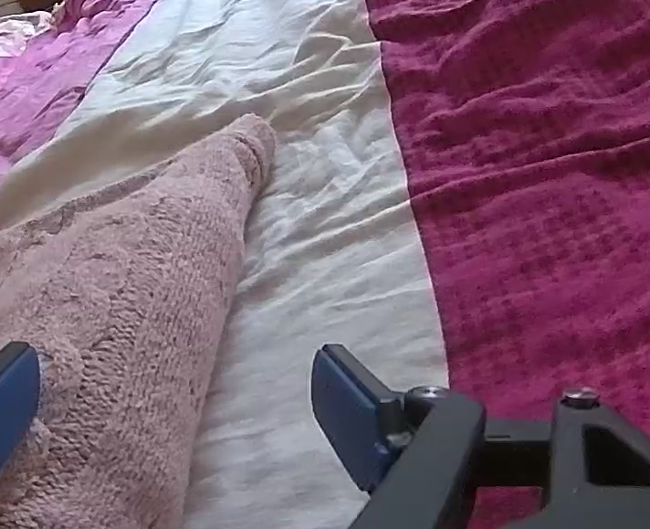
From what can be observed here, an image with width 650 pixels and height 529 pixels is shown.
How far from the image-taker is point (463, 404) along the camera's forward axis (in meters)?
0.10

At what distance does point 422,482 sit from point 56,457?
88 millimetres

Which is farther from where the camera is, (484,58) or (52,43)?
(52,43)

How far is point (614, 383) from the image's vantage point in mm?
160

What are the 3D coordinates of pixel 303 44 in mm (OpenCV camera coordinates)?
(-10, -132, 399)

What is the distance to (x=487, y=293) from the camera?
8.08 inches

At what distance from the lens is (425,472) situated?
7.9cm

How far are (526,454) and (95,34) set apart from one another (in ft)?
3.11

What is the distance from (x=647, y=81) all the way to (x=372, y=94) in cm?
13.6

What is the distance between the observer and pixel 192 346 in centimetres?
18.0

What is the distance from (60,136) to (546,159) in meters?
0.34

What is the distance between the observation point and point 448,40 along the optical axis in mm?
324

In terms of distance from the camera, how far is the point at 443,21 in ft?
1.11

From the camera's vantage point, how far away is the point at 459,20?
33.1cm

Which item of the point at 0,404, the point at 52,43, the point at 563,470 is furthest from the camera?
the point at 52,43

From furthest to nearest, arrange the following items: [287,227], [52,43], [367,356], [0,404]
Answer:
[52,43] → [287,227] → [367,356] → [0,404]

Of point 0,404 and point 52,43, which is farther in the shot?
point 52,43

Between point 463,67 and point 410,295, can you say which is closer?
point 410,295

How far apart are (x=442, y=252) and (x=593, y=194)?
0.06 metres

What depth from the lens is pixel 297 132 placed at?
1.100ft

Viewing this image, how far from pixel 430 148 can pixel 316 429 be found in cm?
14.3

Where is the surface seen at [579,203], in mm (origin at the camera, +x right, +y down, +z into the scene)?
(86, -18, 218)

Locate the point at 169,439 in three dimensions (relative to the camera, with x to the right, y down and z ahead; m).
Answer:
(-0.035, 0.042, 0.155)
